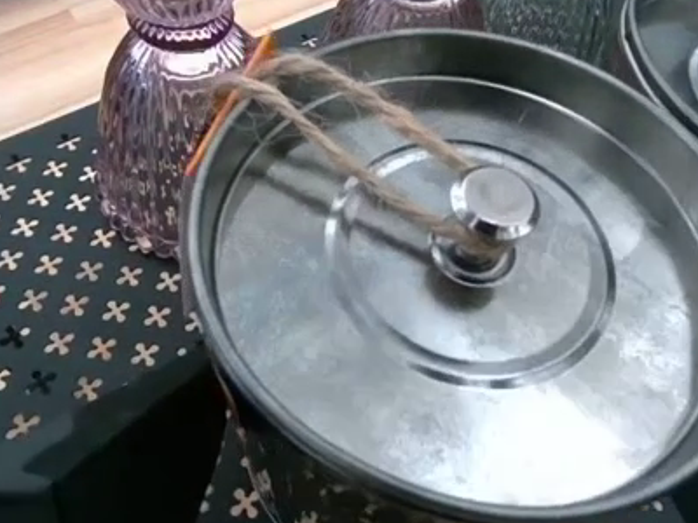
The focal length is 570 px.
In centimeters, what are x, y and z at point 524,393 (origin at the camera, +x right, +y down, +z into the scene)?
(2.2, 1.7, 7.0)

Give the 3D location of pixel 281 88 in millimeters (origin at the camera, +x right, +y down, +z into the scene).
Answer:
(-10, -27, 89)

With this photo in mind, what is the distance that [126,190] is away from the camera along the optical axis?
16.4 cm

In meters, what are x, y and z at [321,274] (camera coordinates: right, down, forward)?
(-0.003, 0.002, 0.077)

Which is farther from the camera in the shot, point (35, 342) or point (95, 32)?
point (95, 32)

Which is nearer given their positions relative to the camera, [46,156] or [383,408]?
[383,408]

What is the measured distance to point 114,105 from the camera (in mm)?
153

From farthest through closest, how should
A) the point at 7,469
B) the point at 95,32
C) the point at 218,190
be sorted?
1. the point at 95,32
2. the point at 218,190
3. the point at 7,469

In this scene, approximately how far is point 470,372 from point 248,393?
0.028 metres

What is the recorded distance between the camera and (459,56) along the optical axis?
0.096 metres

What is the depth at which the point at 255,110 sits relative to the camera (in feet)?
0.285

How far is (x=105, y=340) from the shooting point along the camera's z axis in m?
0.158

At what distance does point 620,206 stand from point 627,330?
0.023 metres

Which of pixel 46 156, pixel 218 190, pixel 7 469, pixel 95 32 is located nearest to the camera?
pixel 7 469

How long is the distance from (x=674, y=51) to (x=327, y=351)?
0.093m

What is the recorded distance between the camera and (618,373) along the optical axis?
0.241 feet

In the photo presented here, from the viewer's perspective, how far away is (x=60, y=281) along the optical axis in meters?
0.166

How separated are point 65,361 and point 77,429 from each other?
0.306ft

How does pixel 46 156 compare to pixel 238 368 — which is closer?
pixel 238 368

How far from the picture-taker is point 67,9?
0.436 metres

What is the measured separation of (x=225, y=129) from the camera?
0.083 m

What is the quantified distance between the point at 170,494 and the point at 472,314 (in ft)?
0.166
